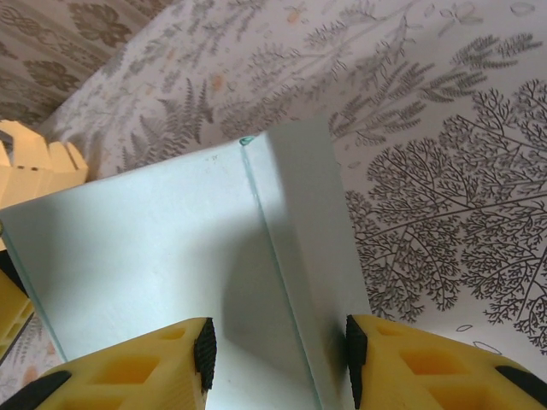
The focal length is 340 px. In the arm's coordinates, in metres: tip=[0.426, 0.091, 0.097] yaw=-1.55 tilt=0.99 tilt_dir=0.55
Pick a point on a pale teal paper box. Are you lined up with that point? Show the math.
Pale teal paper box: at (231, 232)
Where the gripper would land if lowered vertically: (280, 331)
Error right in the image ≈ -0.005 m
Error up in the image ≈ 0.027 m
Image right, in the arm's axes = (cos(yaw), sin(yaw)) = (cos(-1.55), sin(-1.55)) = (0.021, -1.000)
Image up, in the arm's axes = (-sin(yaw), cos(yaw)) = (1.000, 0.021)
Move = error right * image right + error up * image up = -0.005 * (0.021, -1.000) + 0.027 * (1.000, 0.021) = (0.027, 0.006) m
Target = tip + move = (0.426, 0.091) + (0.027, 0.006) = (0.453, 0.097) m
Length of the move = sqrt(0.027^2 + 0.006^2) = 0.028 m
Lined up (within 0.02 m)? 0.028 >= 0.02, so no
